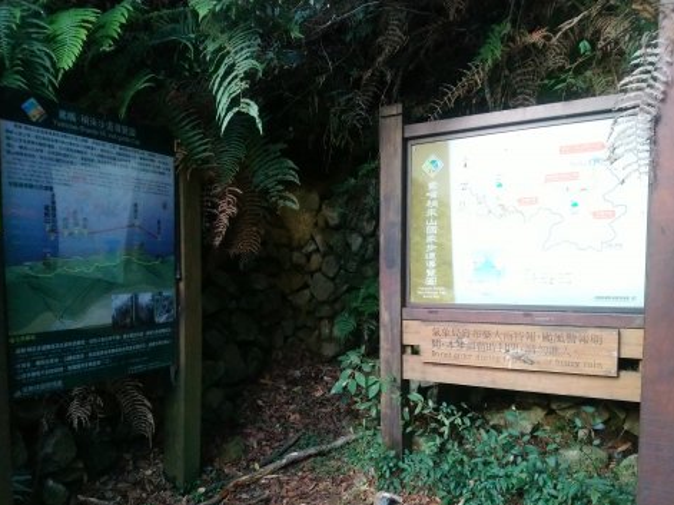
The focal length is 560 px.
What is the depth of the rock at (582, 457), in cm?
293.4
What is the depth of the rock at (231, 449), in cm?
346.3
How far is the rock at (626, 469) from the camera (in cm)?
285.2
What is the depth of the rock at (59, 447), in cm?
277.1
